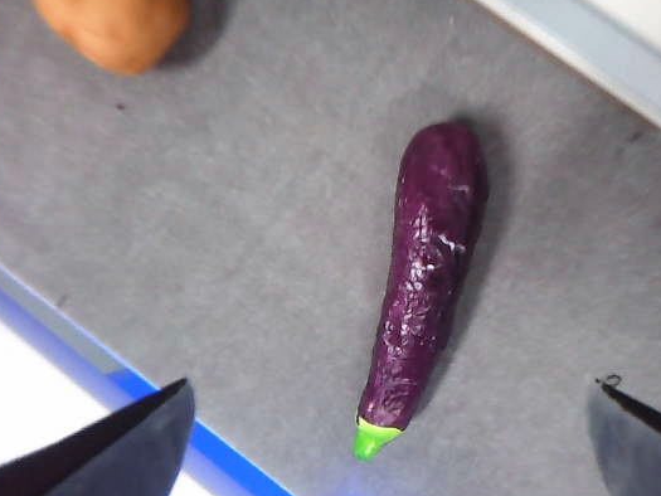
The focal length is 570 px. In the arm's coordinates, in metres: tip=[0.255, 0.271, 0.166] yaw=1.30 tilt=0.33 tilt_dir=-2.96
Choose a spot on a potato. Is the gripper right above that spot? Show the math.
Potato: pixel (111, 20)
Where the gripper would land: (435, 317)
Gap right in the image ≈ -0.139 m
Gap up in the image ≈ 0.128 m
Image right, in the arm's axes = (cos(yaw), sin(yaw)) = (cos(1.30), sin(1.30)) = (0.267, 0.964)
Image up, in the arm's axes = (-sin(yaw), cos(yaw)) = (-0.964, 0.267)
Move = gap right * image right + gap up * image up = -0.139 * (0.267, 0.964) + 0.128 * (-0.964, 0.267) = (-0.161, -0.100) m
Goal = tip + move = (0.255, 0.271) + (-0.161, -0.100) = (0.094, 0.171) m
Length of the move = sqrt((-0.161)^2 + (-0.100)^2) = 0.190 m
Lined up (within 0.02 m)? 0.190 >= 0.02, so no
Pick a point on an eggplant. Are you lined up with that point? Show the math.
Eggplant: pixel (424, 272)
Where the gripper would land: (435, 317)
Gap right in the image ≈ -0.005 m
Gap up in the image ≈ 0.021 m
Image right, in the arm's axes = (cos(yaw), sin(yaw)) = (cos(1.30), sin(1.30)) = (0.267, 0.964)
Image up, in the arm's axes = (-sin(yaw), cos(yaw)) = (-0.964, 0.267)
Move = gap right * image right + gap up * image up = -0.005 * (0.267, 0.964) + 0.021 * (-0.964, 0.267) = (-0.022, 0.001) m
Goal = tip + move = (0.255, 0.271) + (-0.022, 0.001) = (0.233, 0.272) m
Length of the move = sqrt((-0.022)^2 + 0.001^2) = 0.022 m
Lined up (within 0.02 m)? 0.022 >= 0.02, so no
